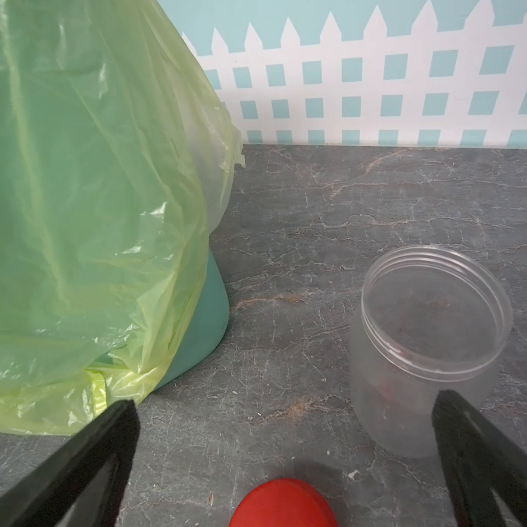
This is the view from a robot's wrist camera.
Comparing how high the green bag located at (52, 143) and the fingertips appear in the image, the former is higher.
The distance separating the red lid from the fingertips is 4.7 inches.
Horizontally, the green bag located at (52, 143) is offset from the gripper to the left.
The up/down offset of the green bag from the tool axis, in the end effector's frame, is 2.9 inches up.
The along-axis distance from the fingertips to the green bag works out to 1.7 inches.
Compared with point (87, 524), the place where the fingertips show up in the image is higher.
